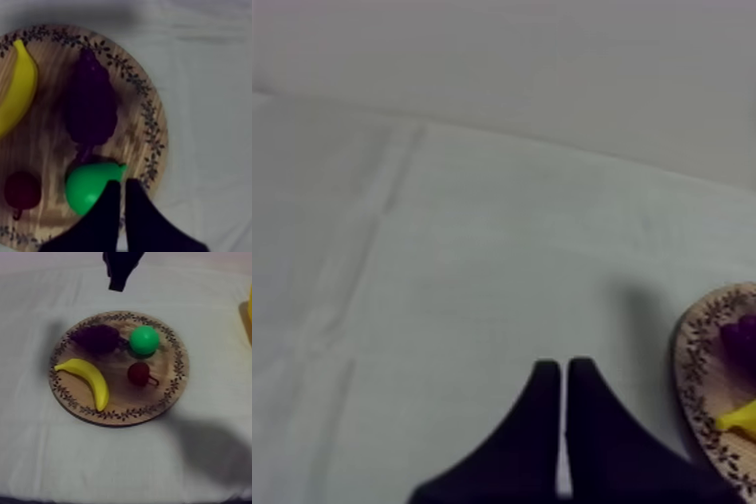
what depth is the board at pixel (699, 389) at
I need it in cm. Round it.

36 cm

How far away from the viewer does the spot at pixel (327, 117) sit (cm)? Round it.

62 cm

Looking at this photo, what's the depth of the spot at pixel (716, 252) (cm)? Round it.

54 cm

